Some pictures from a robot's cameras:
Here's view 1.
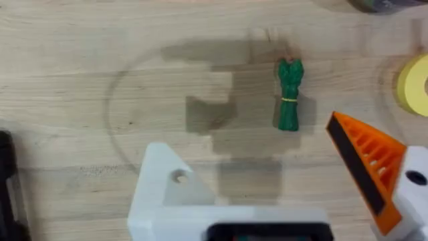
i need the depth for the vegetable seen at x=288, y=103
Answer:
13.1 inches
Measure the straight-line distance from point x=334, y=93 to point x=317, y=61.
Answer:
2.1 inches
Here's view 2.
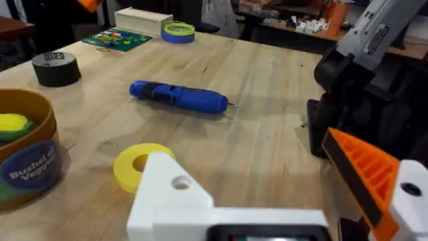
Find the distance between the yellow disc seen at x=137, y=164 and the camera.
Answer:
14.3 inches
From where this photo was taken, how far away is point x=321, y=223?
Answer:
3.7 inches
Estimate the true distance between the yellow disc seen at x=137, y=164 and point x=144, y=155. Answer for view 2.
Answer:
0.7 inches
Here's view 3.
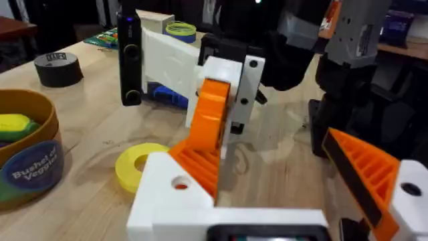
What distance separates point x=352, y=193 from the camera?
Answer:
6.3 inches
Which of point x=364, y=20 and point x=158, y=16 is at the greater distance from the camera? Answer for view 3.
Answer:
point x=158, y=16
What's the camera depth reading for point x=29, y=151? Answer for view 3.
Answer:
10.5 inches
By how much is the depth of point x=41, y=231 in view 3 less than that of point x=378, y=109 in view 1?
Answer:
3.0 inches
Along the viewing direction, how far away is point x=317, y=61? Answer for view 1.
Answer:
13.8 inches
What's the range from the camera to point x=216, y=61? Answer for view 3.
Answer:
8.7 inches
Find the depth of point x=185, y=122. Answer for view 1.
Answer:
14.2 inches
